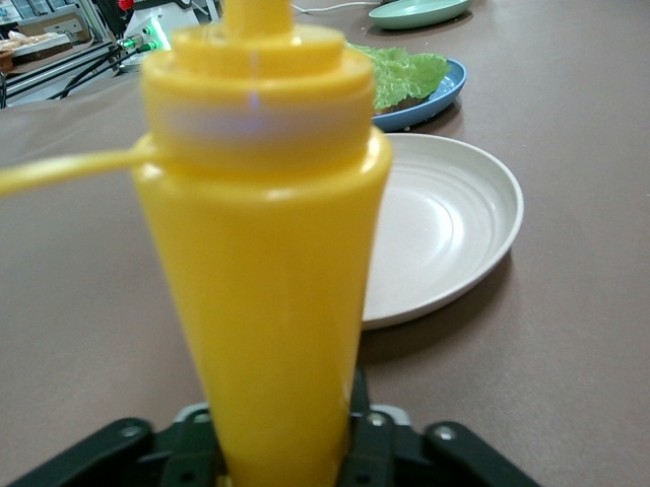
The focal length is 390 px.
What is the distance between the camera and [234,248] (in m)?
0.071

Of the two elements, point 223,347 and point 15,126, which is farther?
point 15,126

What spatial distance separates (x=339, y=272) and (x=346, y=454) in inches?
1.92

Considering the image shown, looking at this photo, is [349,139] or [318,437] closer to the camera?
[349,139]

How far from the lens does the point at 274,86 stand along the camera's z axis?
0.069 m

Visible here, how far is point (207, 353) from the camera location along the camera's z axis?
84 mm

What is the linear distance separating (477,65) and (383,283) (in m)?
0.395

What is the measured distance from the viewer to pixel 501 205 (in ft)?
0.773

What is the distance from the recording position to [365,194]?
88 mm

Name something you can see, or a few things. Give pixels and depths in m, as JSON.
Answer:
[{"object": "plate", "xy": [437, 97], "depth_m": 0.354}]

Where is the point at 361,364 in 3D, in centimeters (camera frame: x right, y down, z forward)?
(1.6, 5.7, 18.6)

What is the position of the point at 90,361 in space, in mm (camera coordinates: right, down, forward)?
(-135, 67, 222)

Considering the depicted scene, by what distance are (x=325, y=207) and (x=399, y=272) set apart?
0.151 metres

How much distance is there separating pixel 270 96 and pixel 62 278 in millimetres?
300

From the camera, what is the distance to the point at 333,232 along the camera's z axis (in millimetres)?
76

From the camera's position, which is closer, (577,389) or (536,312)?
(577,389)

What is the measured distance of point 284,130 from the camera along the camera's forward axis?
0.070 meters

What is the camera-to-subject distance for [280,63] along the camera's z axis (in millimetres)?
71
